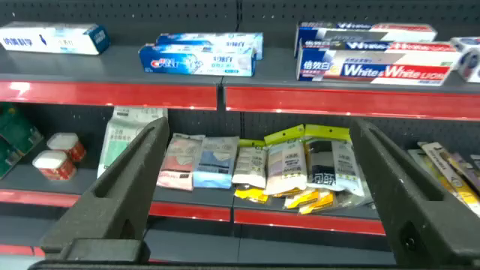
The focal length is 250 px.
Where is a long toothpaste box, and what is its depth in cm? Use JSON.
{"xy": [373, 62], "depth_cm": 37.7}
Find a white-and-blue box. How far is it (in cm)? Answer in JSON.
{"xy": [229, 40], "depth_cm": 45.0}
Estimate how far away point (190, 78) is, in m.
0.43
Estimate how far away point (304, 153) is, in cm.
75.1
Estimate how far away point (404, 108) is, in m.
0.39
